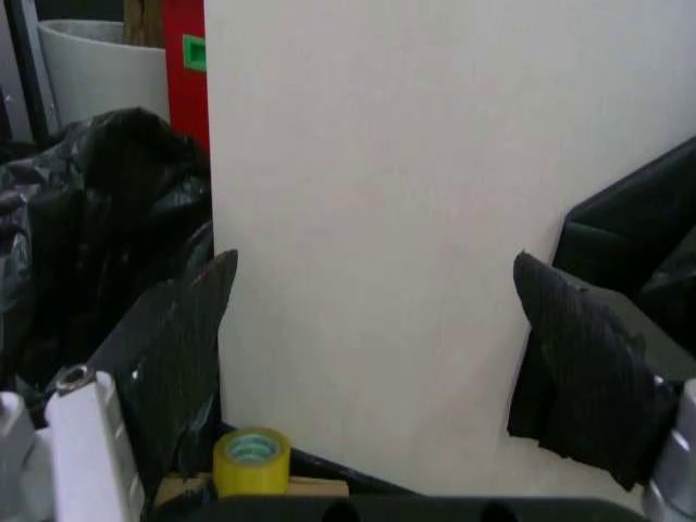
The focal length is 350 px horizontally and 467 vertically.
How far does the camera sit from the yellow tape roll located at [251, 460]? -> The yellow tape roll located at [251, 460] sits about 21.8 in away.
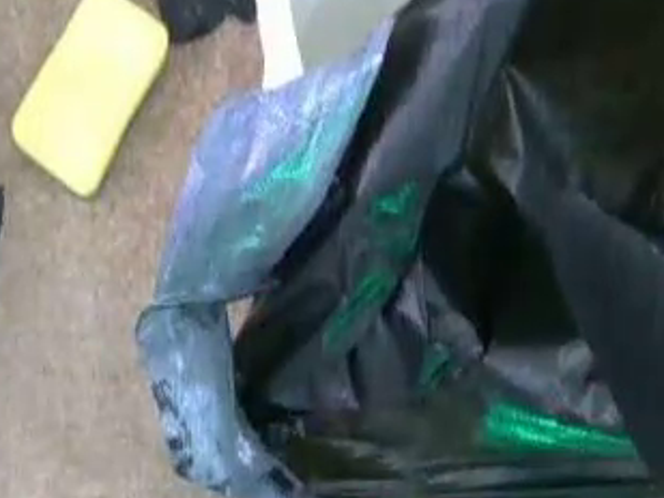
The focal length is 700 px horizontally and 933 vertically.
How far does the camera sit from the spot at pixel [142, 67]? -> The spot at pixel [142, 67] sits about 19.5 in away.
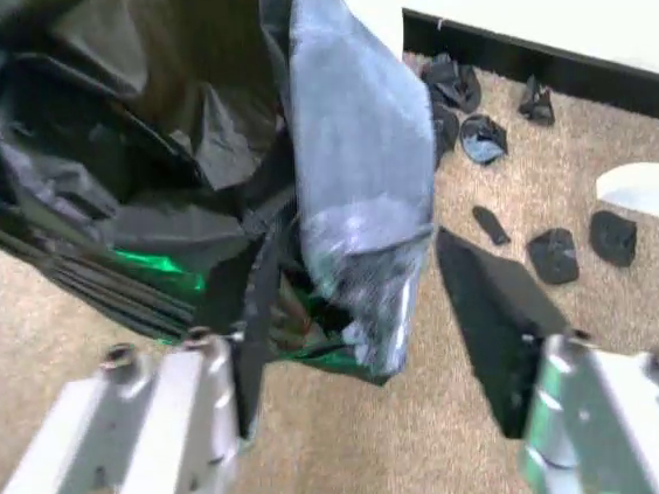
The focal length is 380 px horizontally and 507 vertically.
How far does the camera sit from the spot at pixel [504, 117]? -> The spot at pixel [504, 117] sits about 22.4 in away.
